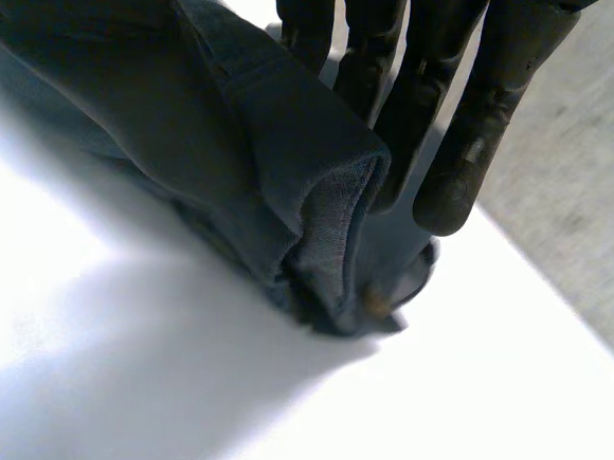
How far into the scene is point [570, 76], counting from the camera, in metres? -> about 0.491 metres
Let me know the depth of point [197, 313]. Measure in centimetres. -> about 17.9 centimetres
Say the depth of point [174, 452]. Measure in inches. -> about 5.4 inches
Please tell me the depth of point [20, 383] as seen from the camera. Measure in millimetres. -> about 126 millimetres
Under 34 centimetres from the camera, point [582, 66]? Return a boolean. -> false
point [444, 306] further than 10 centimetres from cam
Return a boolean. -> true
